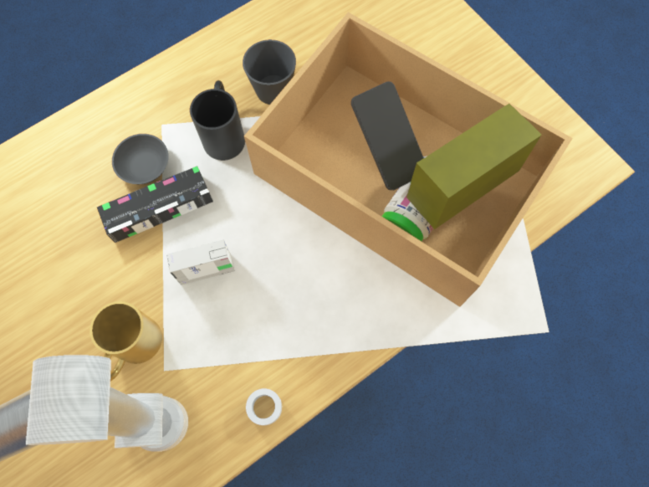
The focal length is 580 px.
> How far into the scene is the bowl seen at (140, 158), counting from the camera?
93.6 cm.
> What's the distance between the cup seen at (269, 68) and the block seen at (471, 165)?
40.8 cm.
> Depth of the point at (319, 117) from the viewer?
96.1 cm.
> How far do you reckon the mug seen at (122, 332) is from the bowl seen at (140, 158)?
28.0 cm.
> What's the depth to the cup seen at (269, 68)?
97.3 cm.
